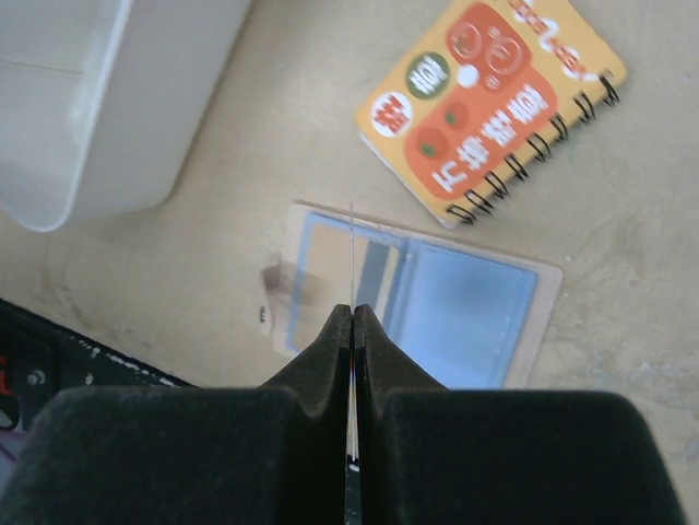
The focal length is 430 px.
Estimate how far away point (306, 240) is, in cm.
26.6
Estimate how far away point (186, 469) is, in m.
0.031
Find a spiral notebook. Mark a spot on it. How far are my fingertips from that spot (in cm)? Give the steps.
Where the fingertips would meet: at (353, 314), depth ≈ 15.0 cm
Spiral notebook: at (494, 86), depth ≈ 20.0 cm
Ahead = object depth - fingertip depth = 20.0 - 15.0 = 5.0 cm
Right of the fingertips ≈ 6.6 cm
Down from the fingertips ≈ -10.1 cm
Total distance = sqrt(ahead^2 + right^2 + down^2) = sqrt(5.0^2 + 6.6^2 + (-10.1)^2) = 13.1 cm
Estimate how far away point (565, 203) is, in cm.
21.4
